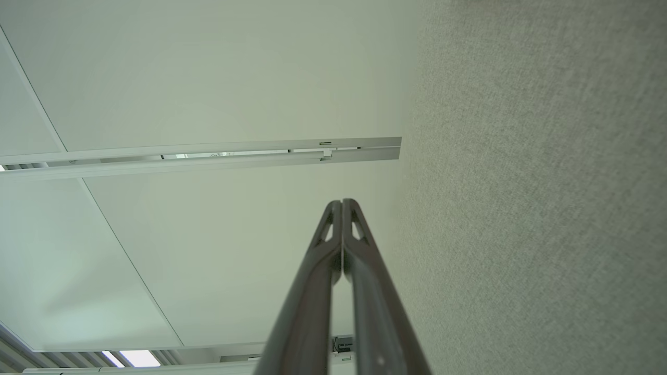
### Who is nearer to the camera, the spot at pixel (274, 245) or the spot at pixel (446, 158)?
The spot at pixel (446, 158)

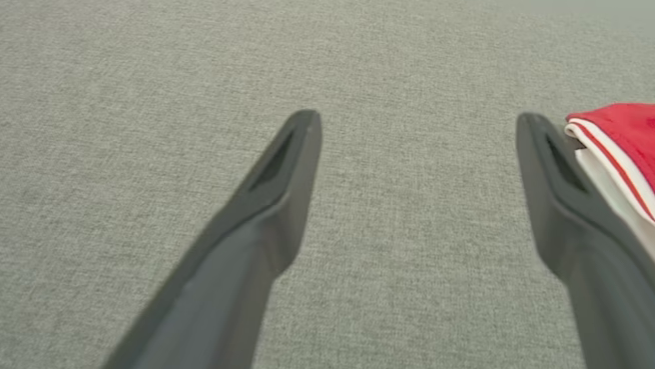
### Who is nearer to the camera, the spot at pixel (182, 13) or the spot at pixel (100, 208)?
The spot at pixel (100, 208)

